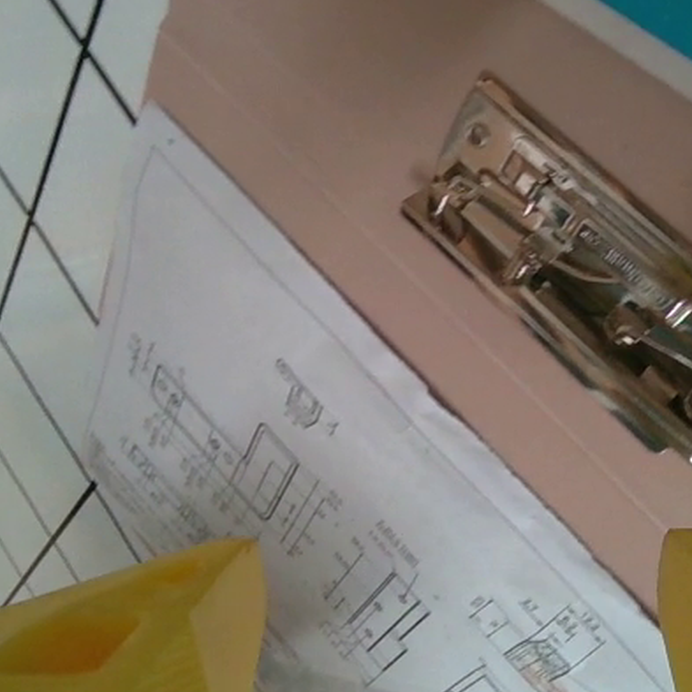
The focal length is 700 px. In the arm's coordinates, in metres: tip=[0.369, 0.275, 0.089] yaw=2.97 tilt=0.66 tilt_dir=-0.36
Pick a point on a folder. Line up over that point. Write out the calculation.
Folder: at (340, 99)
Spot straight below the gripper: (662, 384)
Error right in the picture ≈ -0.087 m
Error up in the picture ≈ 0.057 m
Picture right, in the arm's axes = (cos(yaw), sin(yaw)) = (cos(2.97), sin(2.97)) = (-0.985, 0.171)
Picture up, in the arm's axes = (-sin(yaw), cos(yaw)) = (-0.171, -0.985)
Move = error right · picture right + error up · picture up = -0.087 · (-0.985, 0.171) + 0.057 · (-0.171, -0.985) = (0.076, -0.071) m
New position = tip + move = (0.369, 0.275) + (0.076, -0.071) = (0.445, 0.204) m
Length of the move = √(0.076² + (-0.071)²) = 0.104 m
Lined up before moving (within 0.02 m)? 0.104 ≥ 0.02, so no
